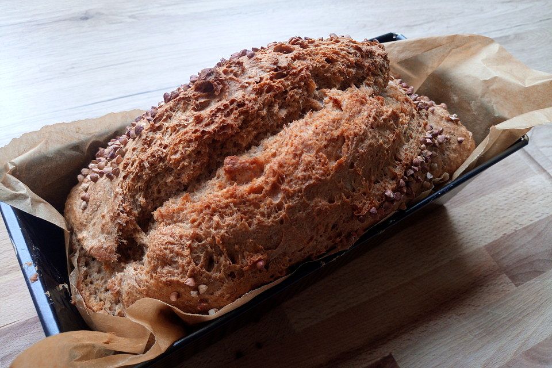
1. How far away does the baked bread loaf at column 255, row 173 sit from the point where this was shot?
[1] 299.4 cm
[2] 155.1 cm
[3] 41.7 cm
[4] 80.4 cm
3
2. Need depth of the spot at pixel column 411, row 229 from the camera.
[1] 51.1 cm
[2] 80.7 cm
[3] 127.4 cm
1
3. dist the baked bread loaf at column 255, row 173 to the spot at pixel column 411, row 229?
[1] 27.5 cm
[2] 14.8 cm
2
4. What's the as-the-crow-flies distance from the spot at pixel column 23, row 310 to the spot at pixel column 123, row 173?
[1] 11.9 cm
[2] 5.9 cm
1
